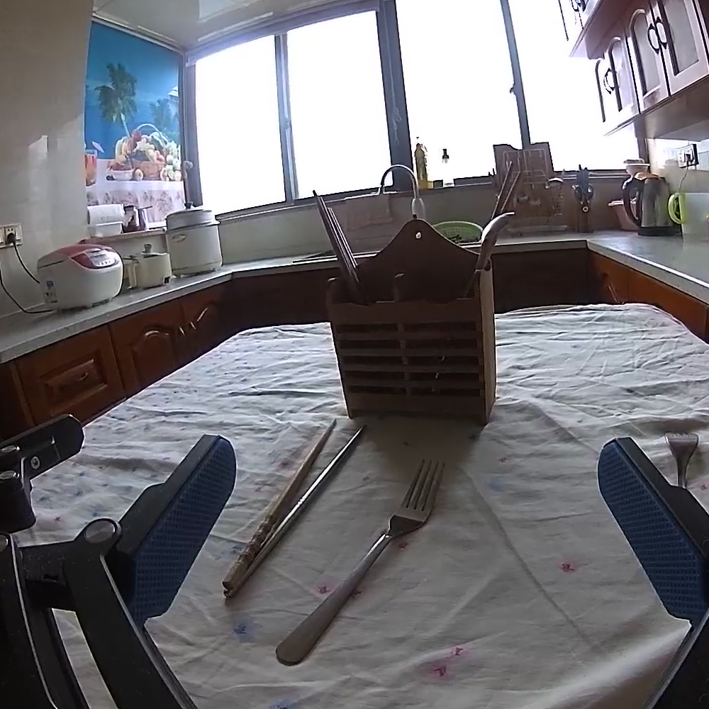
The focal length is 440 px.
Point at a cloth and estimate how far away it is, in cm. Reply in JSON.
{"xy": [517, 620], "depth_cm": 16.9}
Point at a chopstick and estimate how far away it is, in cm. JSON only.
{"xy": [281, 505], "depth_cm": 27.5}
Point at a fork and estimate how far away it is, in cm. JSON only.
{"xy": [414, 511], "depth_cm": 26.9}
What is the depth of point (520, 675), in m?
0.136
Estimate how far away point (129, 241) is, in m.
1.734
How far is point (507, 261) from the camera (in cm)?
151.7
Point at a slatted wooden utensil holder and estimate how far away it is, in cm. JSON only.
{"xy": [414, 351], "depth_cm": 38.8}
